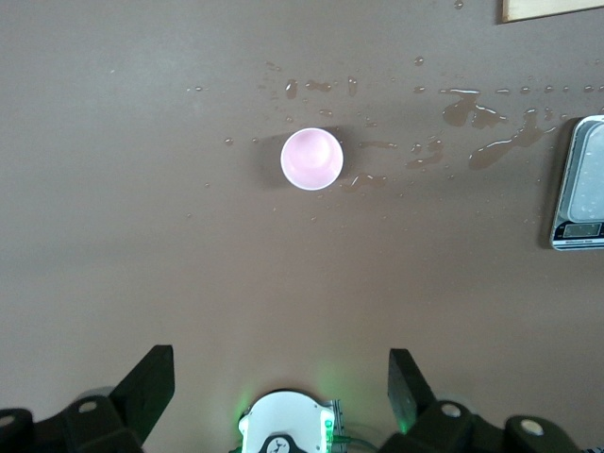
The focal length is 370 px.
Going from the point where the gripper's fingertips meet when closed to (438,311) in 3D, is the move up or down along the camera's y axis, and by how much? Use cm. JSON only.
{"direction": "down", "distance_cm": 8.0}

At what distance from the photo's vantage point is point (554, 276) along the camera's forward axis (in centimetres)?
61.4

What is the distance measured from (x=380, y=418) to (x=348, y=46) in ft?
2.223

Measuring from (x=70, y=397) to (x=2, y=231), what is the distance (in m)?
0.351

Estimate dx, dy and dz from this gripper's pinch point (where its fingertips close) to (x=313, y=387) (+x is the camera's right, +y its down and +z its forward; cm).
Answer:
(2.7, 23.9, 53.7)

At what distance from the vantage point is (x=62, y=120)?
0.513 m

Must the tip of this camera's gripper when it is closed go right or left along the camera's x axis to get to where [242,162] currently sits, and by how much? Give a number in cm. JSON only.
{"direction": "left", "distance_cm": 8.2}

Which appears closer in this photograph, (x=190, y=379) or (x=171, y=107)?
(x=171, y=107)

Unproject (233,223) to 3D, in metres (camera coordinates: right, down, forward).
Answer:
(-0.112, -0.012, 0.574)

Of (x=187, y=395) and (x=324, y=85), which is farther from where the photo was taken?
(x=187, y=395)

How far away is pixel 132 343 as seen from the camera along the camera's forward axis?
66.1 centimetres

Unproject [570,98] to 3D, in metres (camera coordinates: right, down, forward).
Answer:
(0.372, -0.185, 0.508)

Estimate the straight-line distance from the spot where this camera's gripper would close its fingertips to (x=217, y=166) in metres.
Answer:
0.425

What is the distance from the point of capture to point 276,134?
52.4 centimetres

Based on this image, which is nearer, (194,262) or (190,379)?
(194,262)

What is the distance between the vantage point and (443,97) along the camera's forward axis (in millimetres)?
507

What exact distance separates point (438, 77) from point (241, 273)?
0.416 m

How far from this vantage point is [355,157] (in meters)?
0.538

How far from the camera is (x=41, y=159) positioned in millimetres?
534

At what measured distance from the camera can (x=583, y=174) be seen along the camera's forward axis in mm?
509

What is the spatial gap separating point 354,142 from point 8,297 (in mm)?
635

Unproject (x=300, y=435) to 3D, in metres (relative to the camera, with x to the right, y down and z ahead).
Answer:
(-0.008, 0.359, 0.636)

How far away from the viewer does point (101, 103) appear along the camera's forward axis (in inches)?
19.90

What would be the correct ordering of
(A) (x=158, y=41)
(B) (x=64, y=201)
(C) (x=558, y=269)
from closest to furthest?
(A) (x=158, y=41) → (B) (x=64, y=201) → (C) (x=558, y=269)

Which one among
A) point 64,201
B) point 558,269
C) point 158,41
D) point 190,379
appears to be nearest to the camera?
point 158,41

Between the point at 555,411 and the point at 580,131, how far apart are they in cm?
56.2

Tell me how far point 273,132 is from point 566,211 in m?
0.445
